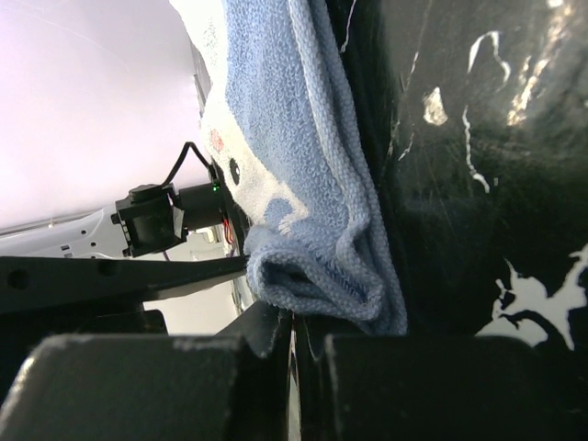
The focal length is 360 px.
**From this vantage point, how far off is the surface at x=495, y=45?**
49 millimeters

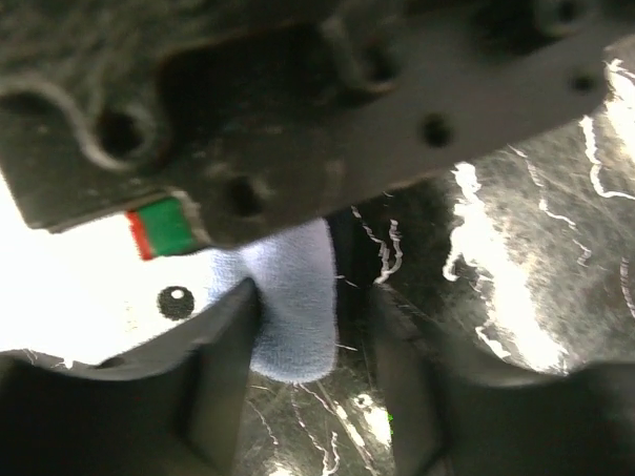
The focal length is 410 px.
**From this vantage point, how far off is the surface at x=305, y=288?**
132 millimeters

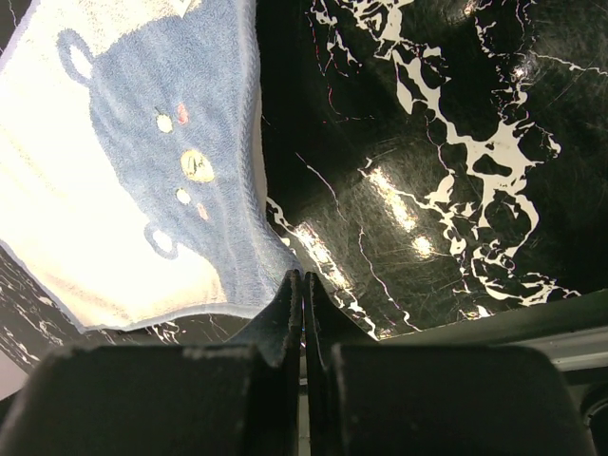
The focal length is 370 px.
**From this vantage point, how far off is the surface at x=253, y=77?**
185 millimeters

